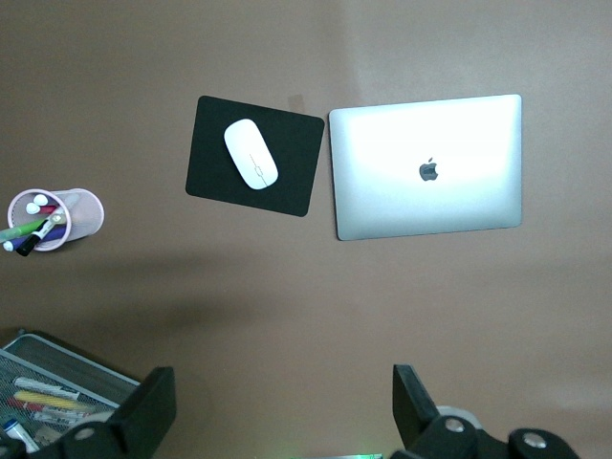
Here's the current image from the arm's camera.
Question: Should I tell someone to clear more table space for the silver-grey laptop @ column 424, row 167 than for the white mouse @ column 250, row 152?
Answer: Yes

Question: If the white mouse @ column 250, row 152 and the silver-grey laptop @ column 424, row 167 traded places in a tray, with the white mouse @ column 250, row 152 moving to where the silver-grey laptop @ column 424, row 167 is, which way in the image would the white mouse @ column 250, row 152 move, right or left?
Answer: Right

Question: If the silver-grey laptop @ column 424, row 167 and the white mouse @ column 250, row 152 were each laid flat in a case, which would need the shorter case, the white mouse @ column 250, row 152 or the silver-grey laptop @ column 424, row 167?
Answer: The white mouse

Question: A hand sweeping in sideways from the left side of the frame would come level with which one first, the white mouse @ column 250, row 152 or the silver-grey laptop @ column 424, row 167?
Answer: The white mouse

